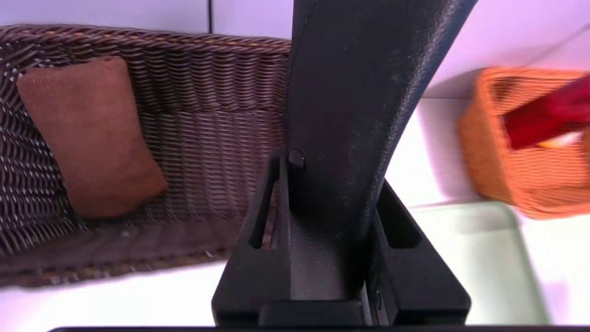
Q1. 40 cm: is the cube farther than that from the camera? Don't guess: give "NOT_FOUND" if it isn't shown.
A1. NOT_FOUND

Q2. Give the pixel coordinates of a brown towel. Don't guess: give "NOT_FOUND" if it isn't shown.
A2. <89, 133>

